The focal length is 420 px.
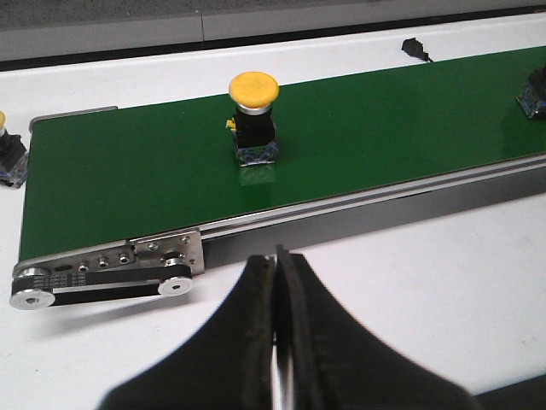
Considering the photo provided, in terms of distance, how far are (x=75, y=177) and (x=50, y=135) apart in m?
0.060

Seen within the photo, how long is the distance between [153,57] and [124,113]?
0.668 ft

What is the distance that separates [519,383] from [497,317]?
5.5cm

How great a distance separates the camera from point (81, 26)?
529mm

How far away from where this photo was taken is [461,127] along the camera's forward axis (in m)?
0.412

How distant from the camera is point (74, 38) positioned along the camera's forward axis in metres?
0.539

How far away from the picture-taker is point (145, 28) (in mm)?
555

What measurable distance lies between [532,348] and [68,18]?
59.7 centimetres

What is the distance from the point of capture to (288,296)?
0.293ft

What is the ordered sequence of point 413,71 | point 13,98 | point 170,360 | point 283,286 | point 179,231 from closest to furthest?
point 170,360
point 283,286
point 179,231
point 413,71
point 13,98

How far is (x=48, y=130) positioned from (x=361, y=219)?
308 mm

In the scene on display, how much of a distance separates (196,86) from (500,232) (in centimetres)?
38.9

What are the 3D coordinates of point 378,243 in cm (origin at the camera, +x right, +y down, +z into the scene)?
(10.1, 5.4, 40.8)

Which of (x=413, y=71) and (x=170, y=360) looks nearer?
(x=170, y=360)

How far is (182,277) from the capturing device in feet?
1.077

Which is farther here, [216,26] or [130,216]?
[216,26]

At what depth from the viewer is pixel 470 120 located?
1.390 ft

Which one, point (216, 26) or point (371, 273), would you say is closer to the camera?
point (371, 273)

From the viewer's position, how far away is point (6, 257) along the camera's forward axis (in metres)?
0.380

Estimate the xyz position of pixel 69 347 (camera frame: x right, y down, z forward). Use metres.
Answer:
(-0.161, 0.125, 0.334)

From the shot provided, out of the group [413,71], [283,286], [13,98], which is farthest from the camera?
[13,98]

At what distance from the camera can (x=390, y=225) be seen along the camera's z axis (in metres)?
0.421

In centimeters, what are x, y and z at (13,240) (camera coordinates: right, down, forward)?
(-24.1, 4.9, 39.2)
